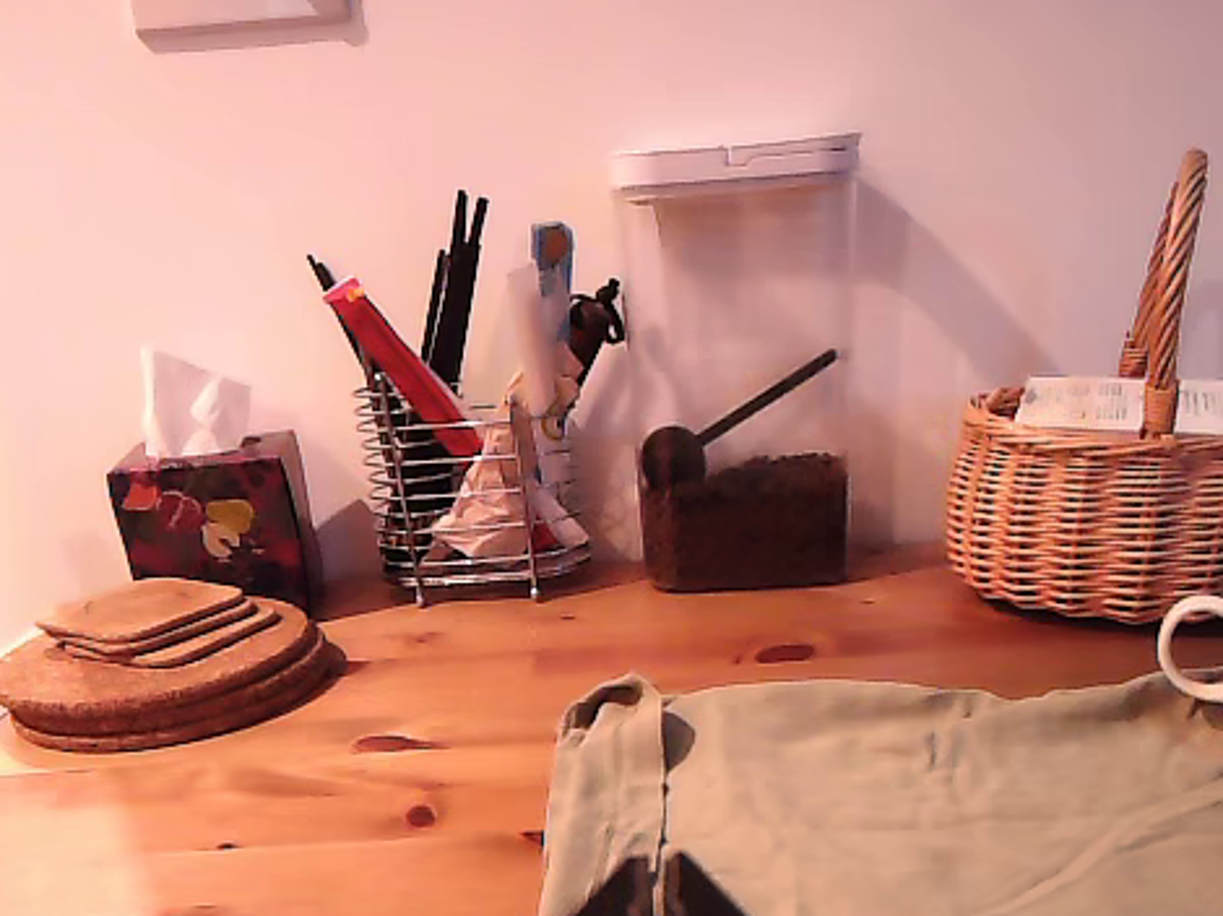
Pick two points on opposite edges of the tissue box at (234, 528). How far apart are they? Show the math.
Real size ≈ 12.2 cm
Opposite edges: (124, 539), (307, 521)
Size in the image = √((307 − 124)² + (539 − 521)²) = 184 px
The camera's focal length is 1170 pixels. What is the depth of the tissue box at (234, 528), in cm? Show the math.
Distance = focal length × real size / size in the image = 1170 × 12.2 / 184 = 77.6 cm
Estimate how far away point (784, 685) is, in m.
0.629
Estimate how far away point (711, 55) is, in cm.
77.1
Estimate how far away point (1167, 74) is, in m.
0.760
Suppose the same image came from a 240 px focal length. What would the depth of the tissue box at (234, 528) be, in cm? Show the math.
Distance = focal length × real size / size in the image = 240 × 12.2 / 184 = 15.9 cm
